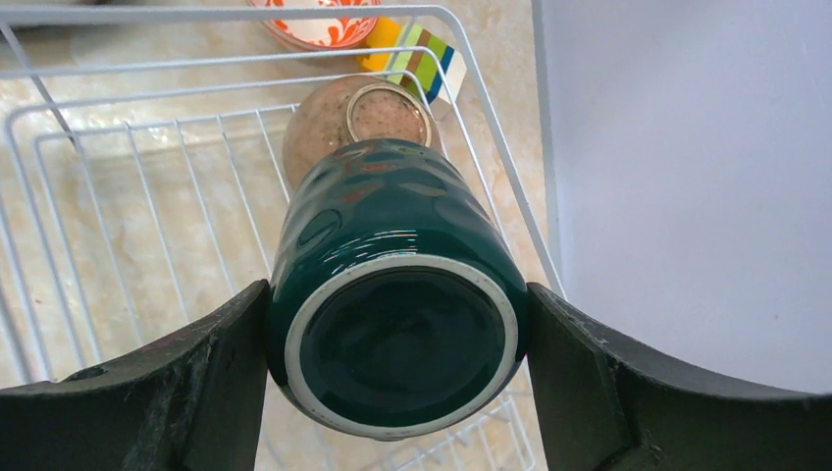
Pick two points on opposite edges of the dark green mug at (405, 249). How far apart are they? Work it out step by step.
True size ≈ 11.4 cm
Opposite edges: (382, 440), (419, 143)
Apparent size = √((419 - 382)² + (440 - 143)²) = 299 px
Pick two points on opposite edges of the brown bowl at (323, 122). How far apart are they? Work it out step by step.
True size ≈ 10.6 cm
Opposite edges: (284, 144), (420, 104)
Apparent size = √((420 - 284)² + (144 - 104)²) = 142 px
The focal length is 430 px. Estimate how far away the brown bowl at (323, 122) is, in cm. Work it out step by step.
Depth = focal length × true size / apparent size = 430 × 10.6 / 142 = 32.1 cm
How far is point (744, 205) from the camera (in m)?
0.339
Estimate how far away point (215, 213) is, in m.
0.327
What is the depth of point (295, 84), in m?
0.381
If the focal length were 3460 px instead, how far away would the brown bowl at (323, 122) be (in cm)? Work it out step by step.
Depth = focal length × true size / apparent size = 3460 × 10.6 / 142 = 258.3 cm
